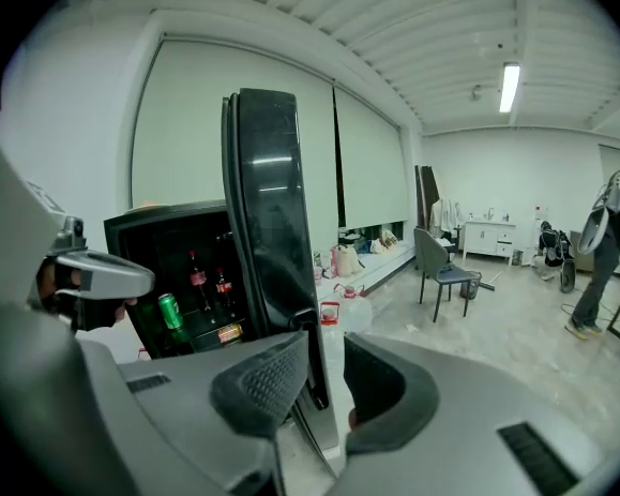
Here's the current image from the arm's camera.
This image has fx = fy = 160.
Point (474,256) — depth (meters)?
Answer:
2.236 m
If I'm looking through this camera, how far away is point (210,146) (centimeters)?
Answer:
88.7 cm
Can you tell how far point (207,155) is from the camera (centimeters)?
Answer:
88.8 cm
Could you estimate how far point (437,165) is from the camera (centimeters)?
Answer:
258.4 cm
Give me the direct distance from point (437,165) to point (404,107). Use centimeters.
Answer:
141.9 cm
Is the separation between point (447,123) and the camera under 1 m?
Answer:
No
